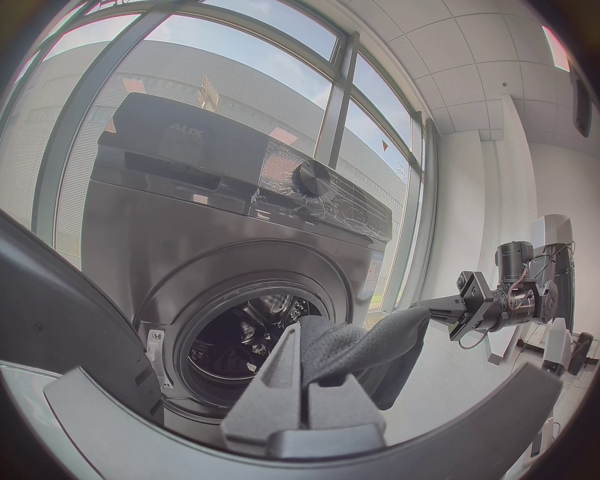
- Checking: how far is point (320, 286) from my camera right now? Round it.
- Roughly 0.31 m.
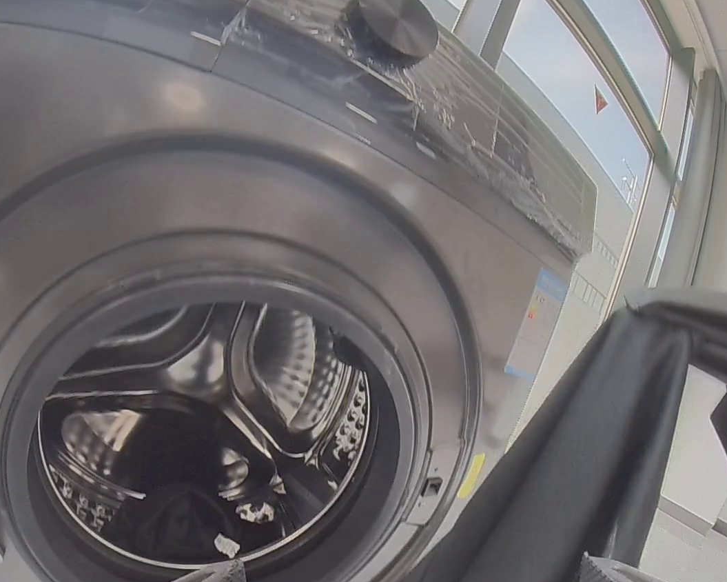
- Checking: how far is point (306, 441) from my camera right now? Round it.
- Roughly 0.57 m.
